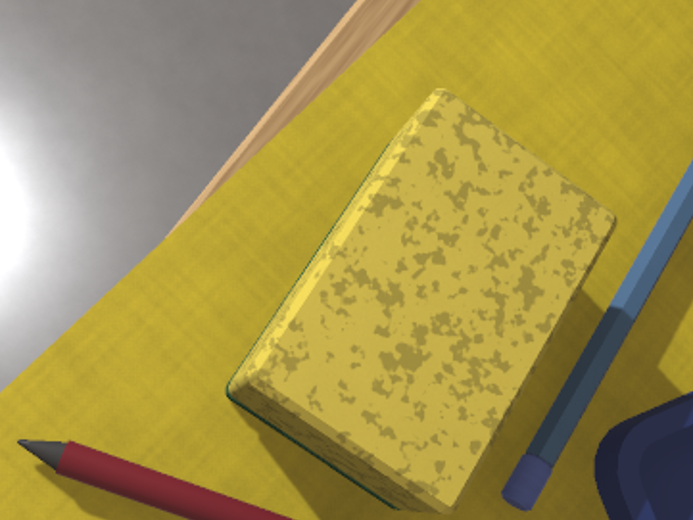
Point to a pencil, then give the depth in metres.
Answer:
[615, 325], 0.269 metres

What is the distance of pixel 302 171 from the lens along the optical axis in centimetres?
26.4

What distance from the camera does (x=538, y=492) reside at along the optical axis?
251mm

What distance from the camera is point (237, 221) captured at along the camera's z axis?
0.256m

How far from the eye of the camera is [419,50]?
11.17 inches

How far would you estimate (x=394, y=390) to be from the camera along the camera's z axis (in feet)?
0.701

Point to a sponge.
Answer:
(425, 309)

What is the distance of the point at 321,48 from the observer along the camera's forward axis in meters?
0.277

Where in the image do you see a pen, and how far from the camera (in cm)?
[198, 503], 22.6 cm

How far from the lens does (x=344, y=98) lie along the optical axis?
273 millimetres

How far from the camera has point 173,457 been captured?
0.236 meters
